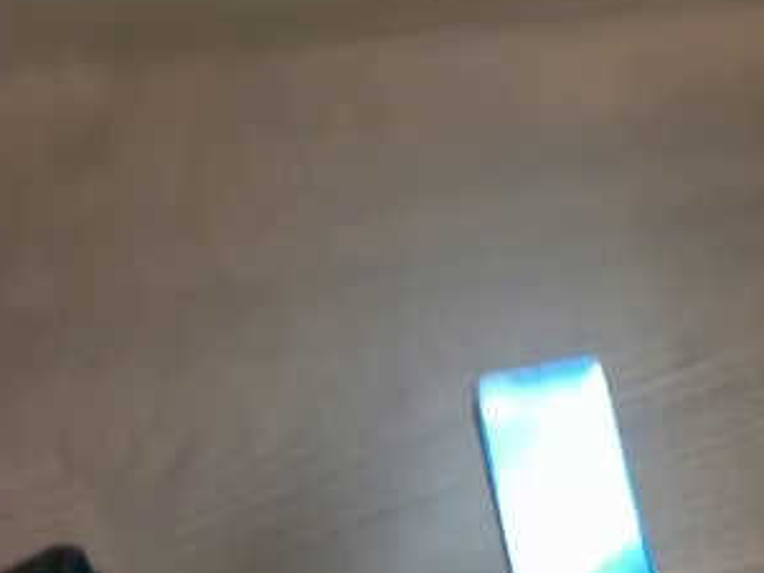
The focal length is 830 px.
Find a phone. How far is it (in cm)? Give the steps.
Location: (559, 475)
Edges: (504, 533), (632, 501)
Size in pixels = sqrt((632 - 504)**2 + (533 - 501)**2) = 132 px
Actual size ~ 7.4 cm
Depth = focal length * actual size / size in pixels = 830 * 7.4 / 132 = 46.5 cm
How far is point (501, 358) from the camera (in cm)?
48.9
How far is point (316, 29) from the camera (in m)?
0.548
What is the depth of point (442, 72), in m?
0.557
